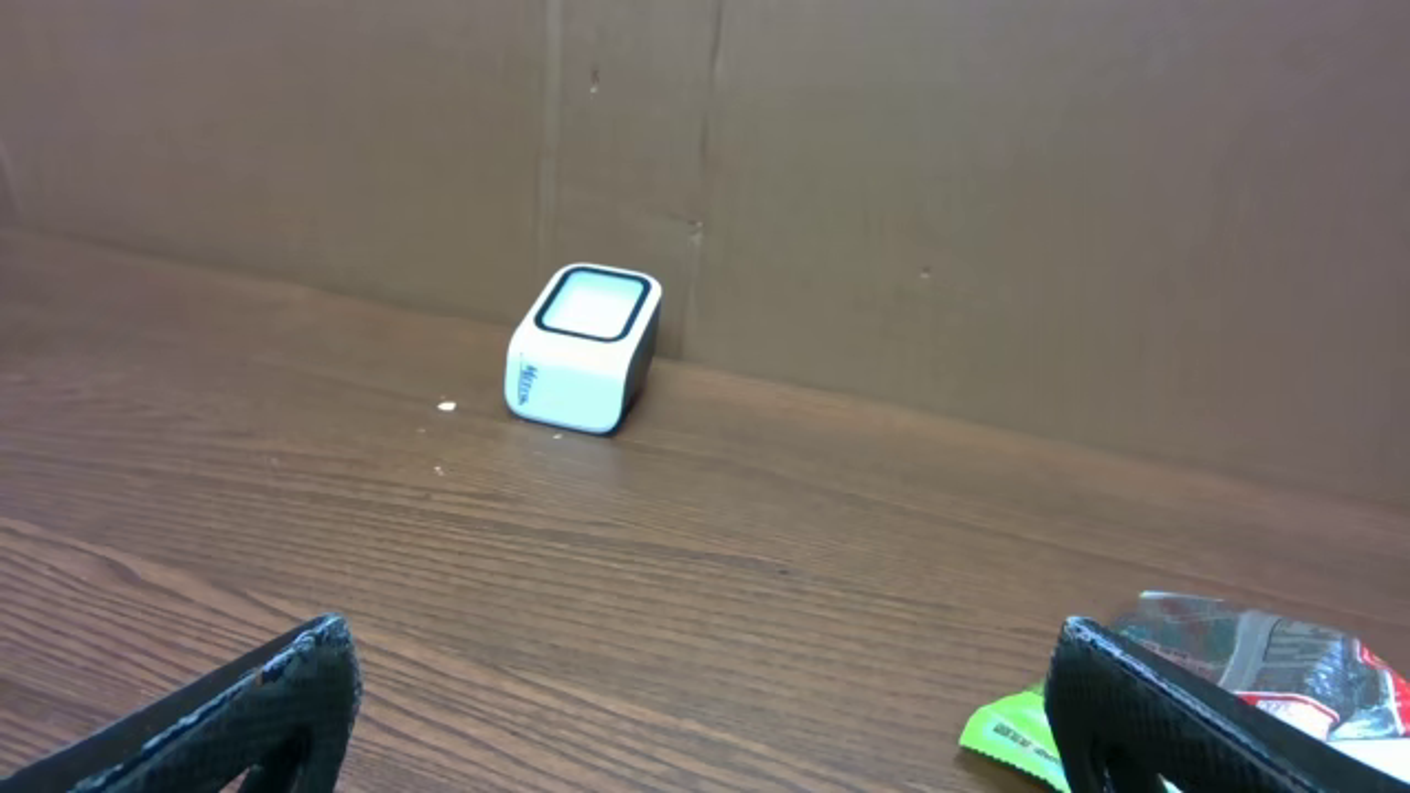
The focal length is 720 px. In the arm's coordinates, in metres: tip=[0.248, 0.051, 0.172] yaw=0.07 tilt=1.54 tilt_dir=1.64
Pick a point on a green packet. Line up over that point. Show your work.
Green packet: pixel (1005, 734)
Where the gripper would land: below the image
Gap right in the image ≈ 0.145 m
Gap up in the image ≈ 0.132 m
Image right, in the arm's axes = (cos(yaw), sin(yaw)) = (cos(0.07), sin(0.07)) = (0.998, 0.070)
Image up, in the arm's axes = (-sin(yaw), cos(yaw)) = (-0.070, 0.998)
Move = gap right × image right + gap up × image up = 0.145 × (0.998, 0.070) + 0.132 × (-0.070, 0.998) = (0.135, 0.142) m
Target = tip + move = (0.248, 0.051) + (0.135, 0.142) = (0.383, 0.193) m
Length of the move = √(0.135² + 0.142²) = 0.196 m
Already lined up (within 0.02 m)? 0.196 ≥ 0.02, so no
